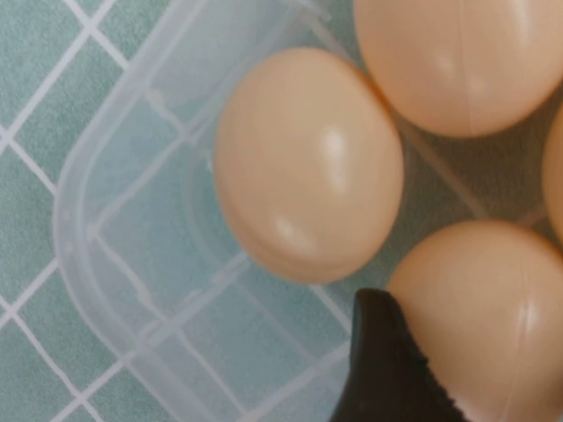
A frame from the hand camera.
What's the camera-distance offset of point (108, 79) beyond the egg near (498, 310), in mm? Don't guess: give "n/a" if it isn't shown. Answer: around 64 mm
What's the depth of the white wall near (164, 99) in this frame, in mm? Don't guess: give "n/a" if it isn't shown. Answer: n/a
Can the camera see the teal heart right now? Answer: no
